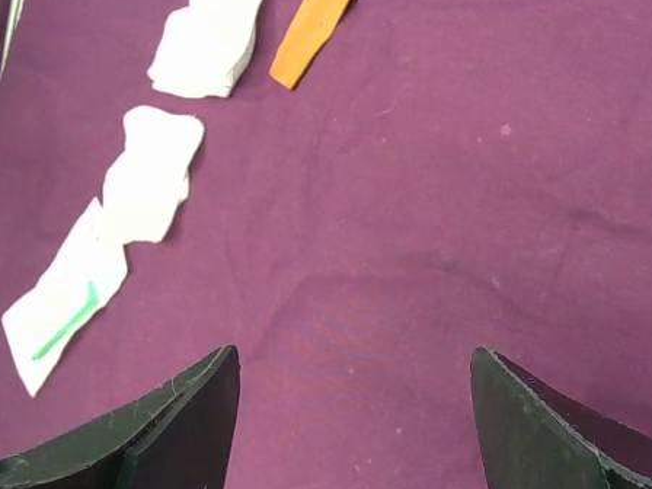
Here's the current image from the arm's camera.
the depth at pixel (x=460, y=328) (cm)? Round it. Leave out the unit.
21

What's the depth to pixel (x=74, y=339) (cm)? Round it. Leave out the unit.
35

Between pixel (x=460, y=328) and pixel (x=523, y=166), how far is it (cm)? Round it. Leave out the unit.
6

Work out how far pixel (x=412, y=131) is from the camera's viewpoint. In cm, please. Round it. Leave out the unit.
24

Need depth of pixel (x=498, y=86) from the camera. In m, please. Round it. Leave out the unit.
0.22

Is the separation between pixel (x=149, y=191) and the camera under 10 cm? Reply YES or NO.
NO.

